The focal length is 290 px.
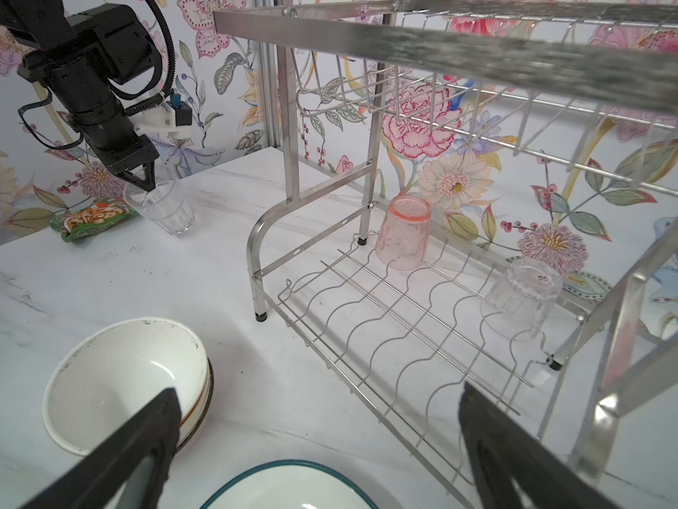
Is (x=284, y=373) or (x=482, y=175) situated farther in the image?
(x=482, y=175)

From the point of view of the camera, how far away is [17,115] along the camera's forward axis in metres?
0.45

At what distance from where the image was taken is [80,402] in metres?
0.23

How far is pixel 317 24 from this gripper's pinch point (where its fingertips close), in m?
0.16

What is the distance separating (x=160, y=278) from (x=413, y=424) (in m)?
0.41

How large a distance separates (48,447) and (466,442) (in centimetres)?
40.3

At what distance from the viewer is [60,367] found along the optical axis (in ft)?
0.72

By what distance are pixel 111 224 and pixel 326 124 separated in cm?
52.1

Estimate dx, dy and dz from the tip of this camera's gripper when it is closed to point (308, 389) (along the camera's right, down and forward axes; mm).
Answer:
(-29, 102, 246)

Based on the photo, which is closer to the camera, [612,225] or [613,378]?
[613,378]

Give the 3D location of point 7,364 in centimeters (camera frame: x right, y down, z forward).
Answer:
(-41.2, 12.9, 32.6)

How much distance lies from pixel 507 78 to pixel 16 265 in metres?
0.69

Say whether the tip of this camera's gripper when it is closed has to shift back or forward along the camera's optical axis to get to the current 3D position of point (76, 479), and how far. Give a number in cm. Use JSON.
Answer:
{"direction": "back", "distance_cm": 3.8}

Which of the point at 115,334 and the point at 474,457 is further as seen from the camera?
the point at 115,334

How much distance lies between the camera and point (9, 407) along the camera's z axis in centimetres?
29.7

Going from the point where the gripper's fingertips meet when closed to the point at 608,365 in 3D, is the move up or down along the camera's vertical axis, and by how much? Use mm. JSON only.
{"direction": "down", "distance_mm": 24}

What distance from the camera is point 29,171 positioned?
49.3 centimetres

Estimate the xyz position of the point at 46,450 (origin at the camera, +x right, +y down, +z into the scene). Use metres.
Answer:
(-0.298, 0.187, 0.275)

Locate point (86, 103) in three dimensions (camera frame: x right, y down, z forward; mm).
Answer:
(-301, -168, 307)

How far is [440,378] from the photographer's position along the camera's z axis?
0.36 m

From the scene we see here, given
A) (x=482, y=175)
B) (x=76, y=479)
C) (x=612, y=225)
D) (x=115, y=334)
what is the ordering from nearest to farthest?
(x=76, y=479) → (x=115, y=334) → (x=612, y=225) → (x=482, y=175)

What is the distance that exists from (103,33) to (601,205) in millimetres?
691

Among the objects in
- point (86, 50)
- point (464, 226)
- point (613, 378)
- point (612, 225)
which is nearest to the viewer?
point (613, 378)

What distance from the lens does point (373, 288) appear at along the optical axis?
0.46m

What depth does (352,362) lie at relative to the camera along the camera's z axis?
370mm

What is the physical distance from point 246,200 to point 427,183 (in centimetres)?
39.1

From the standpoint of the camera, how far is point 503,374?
0.38 m
